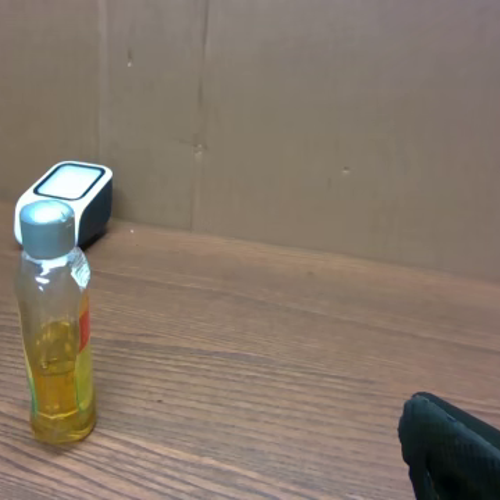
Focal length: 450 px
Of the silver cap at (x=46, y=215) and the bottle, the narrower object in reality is the silver cap.
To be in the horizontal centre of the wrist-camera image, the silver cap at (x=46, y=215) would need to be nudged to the right.
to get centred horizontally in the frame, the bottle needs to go right.
